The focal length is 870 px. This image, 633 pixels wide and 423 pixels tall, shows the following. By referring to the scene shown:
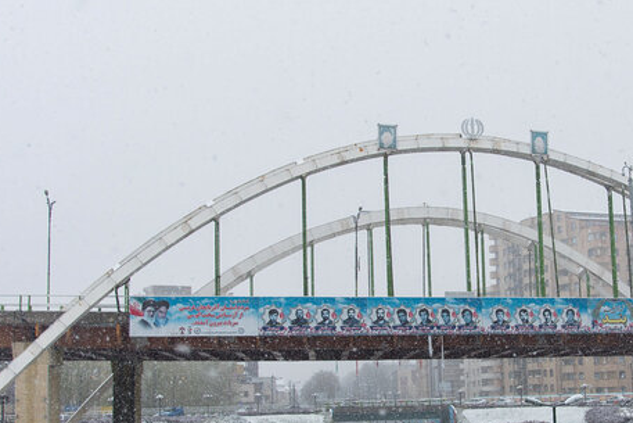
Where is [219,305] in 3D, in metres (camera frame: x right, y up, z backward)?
(-4.75, -4.77, -44.79)

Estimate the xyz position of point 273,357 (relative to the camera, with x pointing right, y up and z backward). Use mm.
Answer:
(-2579, -9084, -54848)

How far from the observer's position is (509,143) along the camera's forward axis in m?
52.9

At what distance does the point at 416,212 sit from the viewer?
67993 mm

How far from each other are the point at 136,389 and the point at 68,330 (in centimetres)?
1528

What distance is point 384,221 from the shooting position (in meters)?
59.0

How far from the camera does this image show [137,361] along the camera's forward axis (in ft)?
194

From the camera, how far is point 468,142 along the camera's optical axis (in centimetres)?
5240

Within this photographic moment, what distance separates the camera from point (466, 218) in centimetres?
5234

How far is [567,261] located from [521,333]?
25.2 m

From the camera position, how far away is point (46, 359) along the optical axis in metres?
45.1

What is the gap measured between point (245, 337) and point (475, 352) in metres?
14.8

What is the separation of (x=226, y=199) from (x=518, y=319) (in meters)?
17.5

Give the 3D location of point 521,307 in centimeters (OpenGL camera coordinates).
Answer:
(1103, -514, -4590)

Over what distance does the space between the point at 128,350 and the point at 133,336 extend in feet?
17.7

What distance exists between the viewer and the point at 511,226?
68.7 metres

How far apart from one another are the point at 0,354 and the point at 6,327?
6394 mm

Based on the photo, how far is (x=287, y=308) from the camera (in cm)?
4477
